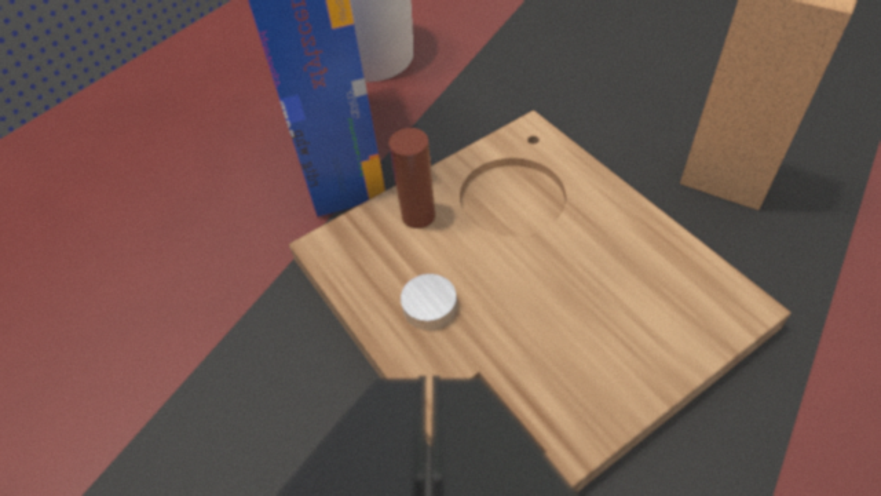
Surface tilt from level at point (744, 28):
90 degrees
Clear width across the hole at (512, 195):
5.2 centimeters
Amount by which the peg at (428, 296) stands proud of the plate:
0.8 centimeters
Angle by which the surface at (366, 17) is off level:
88 degrees
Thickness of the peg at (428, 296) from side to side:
2.3 centimeters
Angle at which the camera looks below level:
52 degrees
